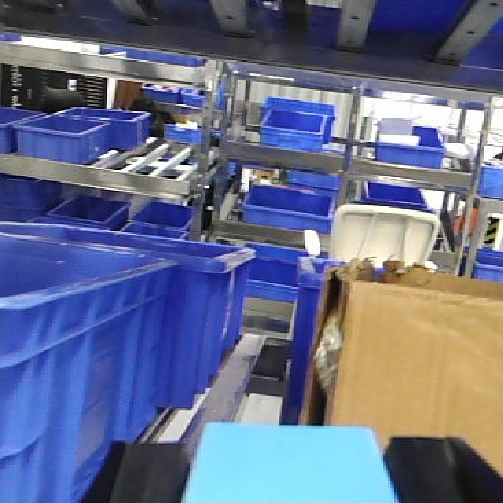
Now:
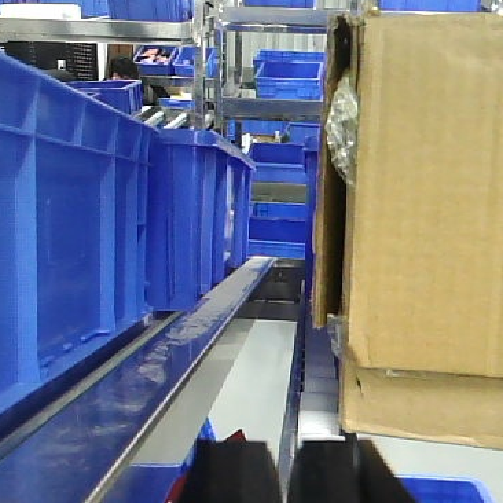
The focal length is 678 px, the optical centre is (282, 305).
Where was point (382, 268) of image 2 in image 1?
hidden
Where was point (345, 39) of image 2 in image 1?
[335, 288]
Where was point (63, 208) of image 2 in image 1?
[101, 364]
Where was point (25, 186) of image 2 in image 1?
[80, 368]
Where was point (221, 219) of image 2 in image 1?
[221, 322]
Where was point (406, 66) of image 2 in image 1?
[378, 322]
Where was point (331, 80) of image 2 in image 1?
[323, 312]
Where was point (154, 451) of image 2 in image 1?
out of view
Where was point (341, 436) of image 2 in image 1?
out of view
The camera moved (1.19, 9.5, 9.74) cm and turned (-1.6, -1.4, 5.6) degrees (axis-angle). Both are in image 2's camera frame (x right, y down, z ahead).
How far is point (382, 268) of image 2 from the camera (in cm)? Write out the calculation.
In image 1: hidden, so can't triangulate
Depth by eye ≈ 30.3 cm
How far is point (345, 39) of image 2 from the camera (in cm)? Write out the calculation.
In image 1: (335, 288)
Lens distortion: small
Corrected for the turn = (335, 288) rotated by (1.6, 1.4, -5.6) degrees = (349, 263)
Parallax in y = 263 − 39 = 224 px
Pixels from centre = 263 − 305 = -42 px
Depth = (focal length × move down − pixels from centre × move ahead) ÷ parallax = (678 × 9.5 − (-42) × 9.74) ÷ 224 = (6441 − (-409.08)) ÷ 224 = 6850.08 ÷ 224 = 30.6 cm
